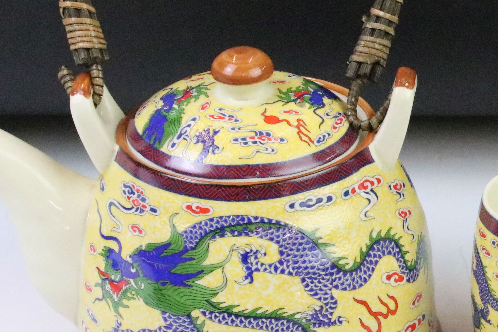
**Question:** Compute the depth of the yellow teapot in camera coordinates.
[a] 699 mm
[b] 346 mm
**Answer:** [a]

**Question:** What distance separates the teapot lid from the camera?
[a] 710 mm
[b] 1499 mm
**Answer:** [a]

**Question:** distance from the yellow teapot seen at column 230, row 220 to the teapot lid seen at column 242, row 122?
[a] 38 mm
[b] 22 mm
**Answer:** [a]

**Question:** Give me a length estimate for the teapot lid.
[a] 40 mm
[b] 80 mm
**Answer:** [b]

